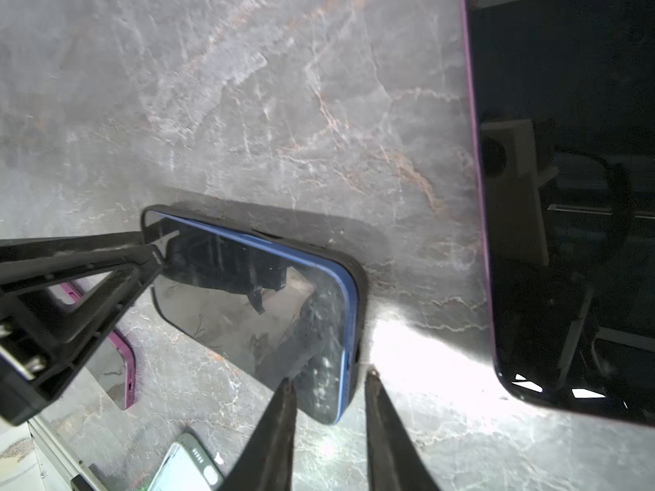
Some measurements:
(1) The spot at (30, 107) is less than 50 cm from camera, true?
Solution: Yes
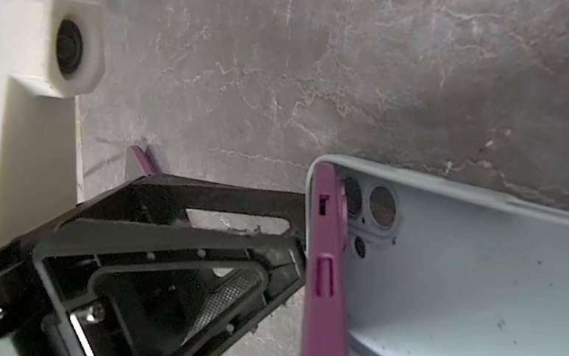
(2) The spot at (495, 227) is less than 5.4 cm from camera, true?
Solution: No
